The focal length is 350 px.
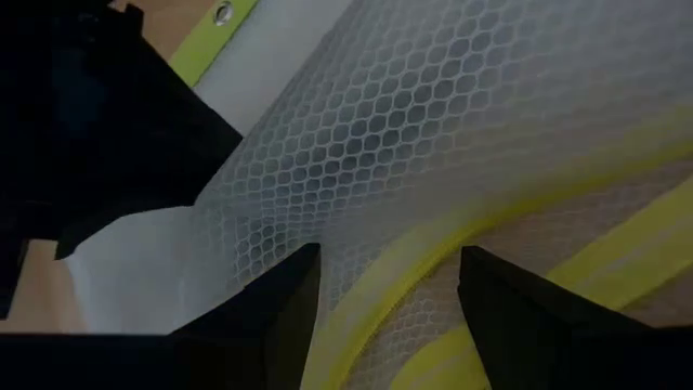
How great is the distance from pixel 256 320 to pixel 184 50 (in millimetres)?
223

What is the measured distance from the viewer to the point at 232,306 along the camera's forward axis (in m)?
0.067

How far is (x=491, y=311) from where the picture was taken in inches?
3.20

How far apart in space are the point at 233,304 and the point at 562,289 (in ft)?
0.218

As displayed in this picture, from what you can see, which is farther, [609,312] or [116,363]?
[609,312]

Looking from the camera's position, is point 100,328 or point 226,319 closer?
point 226,319

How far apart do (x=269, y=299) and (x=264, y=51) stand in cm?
16.4

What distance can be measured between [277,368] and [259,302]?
0.041ft

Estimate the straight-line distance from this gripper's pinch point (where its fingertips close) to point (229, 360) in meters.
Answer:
0.070

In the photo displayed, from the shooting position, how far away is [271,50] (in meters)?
0.192

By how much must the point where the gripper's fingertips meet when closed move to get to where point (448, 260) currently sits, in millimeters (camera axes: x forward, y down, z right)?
(18, 4, 26)

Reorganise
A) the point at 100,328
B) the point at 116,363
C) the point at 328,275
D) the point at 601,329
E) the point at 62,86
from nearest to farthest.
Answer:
the point at 116,363
the point at 601,329
the point at 62,86
the point at 328,275
the point at 100,328

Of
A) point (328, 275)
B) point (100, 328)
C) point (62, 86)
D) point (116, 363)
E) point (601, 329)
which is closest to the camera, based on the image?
point (116, 363)

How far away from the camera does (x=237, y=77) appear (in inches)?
7.91

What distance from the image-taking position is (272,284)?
0.076m

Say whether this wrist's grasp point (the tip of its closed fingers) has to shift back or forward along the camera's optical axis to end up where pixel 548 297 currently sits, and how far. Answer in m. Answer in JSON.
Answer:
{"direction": "back", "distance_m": 0.041}

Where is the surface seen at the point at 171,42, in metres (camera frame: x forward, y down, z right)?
(0.236, -0.106, -0.121)

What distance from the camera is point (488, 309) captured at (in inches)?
3.24

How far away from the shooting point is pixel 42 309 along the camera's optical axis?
0.251m

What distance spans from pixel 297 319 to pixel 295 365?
0.010 m

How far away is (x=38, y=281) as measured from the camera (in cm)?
26.2

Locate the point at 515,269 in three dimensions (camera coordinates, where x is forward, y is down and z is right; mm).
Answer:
(84, 17, 40)

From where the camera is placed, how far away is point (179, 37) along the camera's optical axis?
0.767ft

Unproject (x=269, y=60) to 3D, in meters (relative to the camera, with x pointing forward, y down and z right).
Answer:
(0.191, -0.075, -0.044)

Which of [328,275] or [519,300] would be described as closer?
[519,300]

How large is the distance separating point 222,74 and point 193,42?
40mm

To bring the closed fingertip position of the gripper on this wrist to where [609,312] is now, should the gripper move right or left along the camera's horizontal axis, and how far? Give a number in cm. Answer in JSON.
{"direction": "right", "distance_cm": 3.7}
